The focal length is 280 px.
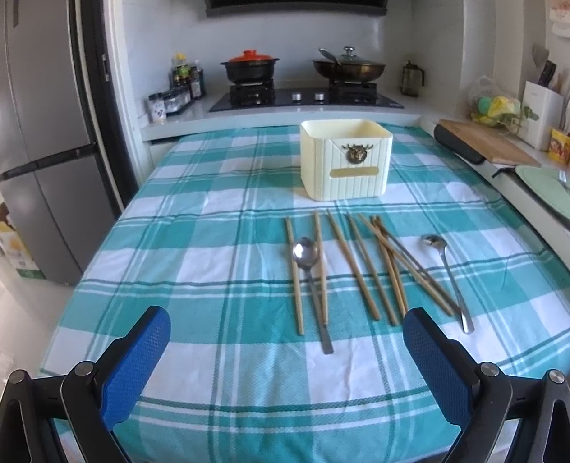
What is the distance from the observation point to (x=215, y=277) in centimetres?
37.8

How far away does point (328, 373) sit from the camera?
0.846ft

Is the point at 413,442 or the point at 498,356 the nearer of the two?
the point at 413,442

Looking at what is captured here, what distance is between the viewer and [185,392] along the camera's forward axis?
0.783 ft

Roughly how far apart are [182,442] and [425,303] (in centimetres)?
32.5

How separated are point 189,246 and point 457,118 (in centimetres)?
108.7

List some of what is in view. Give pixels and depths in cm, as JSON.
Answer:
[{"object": "cream ribbed holder box", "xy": [346, 164], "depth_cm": 47.8}, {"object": "teal checked cloth", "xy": [197, 247], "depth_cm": 42.9}]

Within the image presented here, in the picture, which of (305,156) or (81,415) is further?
(305,156)

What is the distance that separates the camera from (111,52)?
2.054ft

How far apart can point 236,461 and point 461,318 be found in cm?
30.6

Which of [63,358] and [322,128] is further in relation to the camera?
[322,128]

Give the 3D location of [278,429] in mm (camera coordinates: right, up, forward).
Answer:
(-6, -184, 211)

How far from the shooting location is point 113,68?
661 mm

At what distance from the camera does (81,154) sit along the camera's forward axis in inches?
33.00

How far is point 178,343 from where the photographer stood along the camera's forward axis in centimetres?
28.9

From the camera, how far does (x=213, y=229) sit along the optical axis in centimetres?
46.6

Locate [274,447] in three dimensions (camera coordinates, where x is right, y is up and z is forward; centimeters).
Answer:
(-1.0, -19.7, 19.9)

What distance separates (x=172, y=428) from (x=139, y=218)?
41.0 cm
